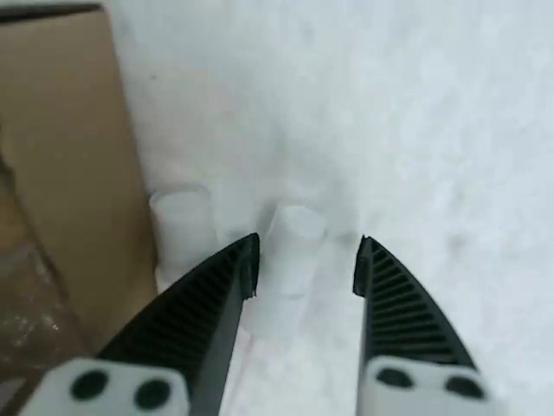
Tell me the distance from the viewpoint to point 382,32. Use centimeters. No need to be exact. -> The camera is 11 cm from point 382,32.
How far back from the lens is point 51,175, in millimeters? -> I'd say 97 mm.
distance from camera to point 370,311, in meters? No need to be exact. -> Its depth is about 0.10 m.
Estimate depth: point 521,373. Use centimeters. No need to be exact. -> Estimated at 17 cm.
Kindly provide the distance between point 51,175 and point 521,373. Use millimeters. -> About 199 mm apart.
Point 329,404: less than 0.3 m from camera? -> yes
